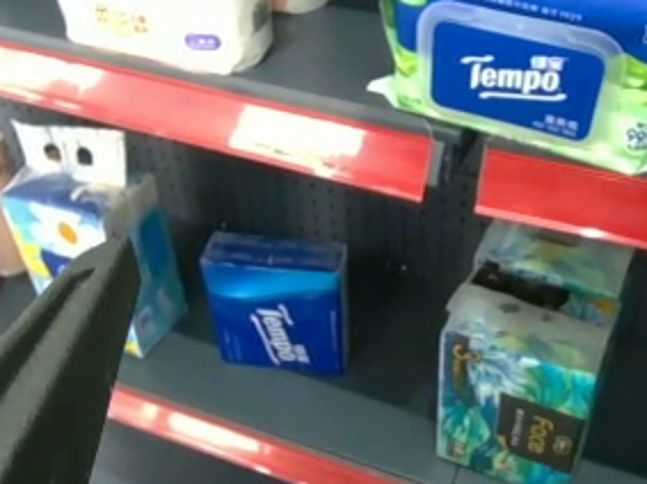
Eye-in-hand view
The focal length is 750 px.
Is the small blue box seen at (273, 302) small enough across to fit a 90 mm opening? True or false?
False.

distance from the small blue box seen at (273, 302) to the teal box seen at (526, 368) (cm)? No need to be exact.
Estimated: 30 cm.

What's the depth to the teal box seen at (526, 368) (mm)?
Roughly 617 mm from the viewpoint.

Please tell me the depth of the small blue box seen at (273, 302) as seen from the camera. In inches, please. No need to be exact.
I'd estimate 32 in.

